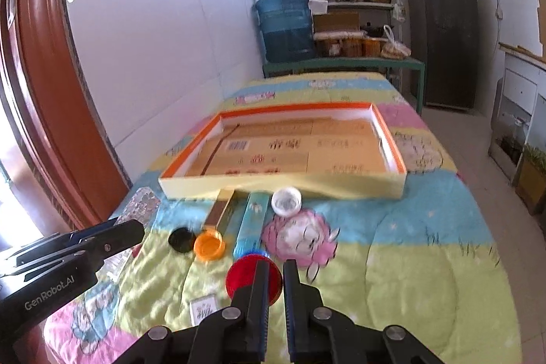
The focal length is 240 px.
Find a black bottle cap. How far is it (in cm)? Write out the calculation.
Location: (182, 237)
Endpoints: (175, 250), (190, 229)
Size in pixels = sqrt((190 - 175)^2 + (250 - 229)^2) = 26 px
Physical size ≈ 2.7 cm
Depth = focal length * physical size / size in pixels = 240 * 2.7 / 26 = 24.9 cm
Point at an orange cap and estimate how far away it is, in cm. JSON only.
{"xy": [210, 246], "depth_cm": 22.7}
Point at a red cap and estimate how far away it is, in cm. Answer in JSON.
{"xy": [240, 276], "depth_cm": 12.4}
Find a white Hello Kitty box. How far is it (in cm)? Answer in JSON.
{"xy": [337, 150], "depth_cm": 32.0}
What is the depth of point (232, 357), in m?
0.060
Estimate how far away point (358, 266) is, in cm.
19.0
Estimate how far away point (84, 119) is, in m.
0.247
